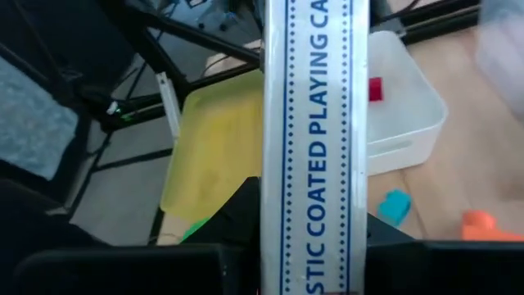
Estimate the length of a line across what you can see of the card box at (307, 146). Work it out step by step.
Physical span ≈ 2.2 cm
Edge pixels: (262, 146), (366, 148)
Span in the image = √((366 − 262)² + (148 − 146)²) = 104 px
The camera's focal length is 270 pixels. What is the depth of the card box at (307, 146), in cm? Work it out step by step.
Depth = focal length × physical span / span in the image = 270 × 2.2 / 104 = 5.7 cm
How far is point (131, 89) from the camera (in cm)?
288.0
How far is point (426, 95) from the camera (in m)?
0.316
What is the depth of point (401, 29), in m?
0.460
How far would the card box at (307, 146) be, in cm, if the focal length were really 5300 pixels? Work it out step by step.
Depth = focal length × physical span / span in the image = 5300 × 2.2 / 104 = 112.1 cm
